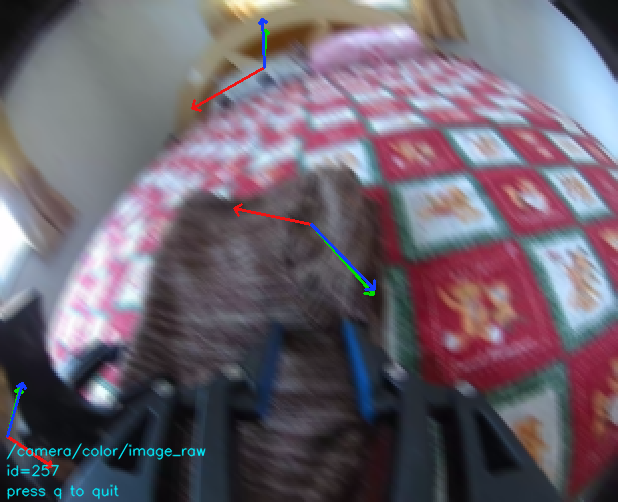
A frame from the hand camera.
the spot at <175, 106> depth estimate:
124.2 cm
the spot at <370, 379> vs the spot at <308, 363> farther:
The spot at <308, 363>
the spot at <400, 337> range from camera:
12.1 cm
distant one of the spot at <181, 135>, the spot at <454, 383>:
The spot at <181, 135>
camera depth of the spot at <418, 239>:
15.9 cm
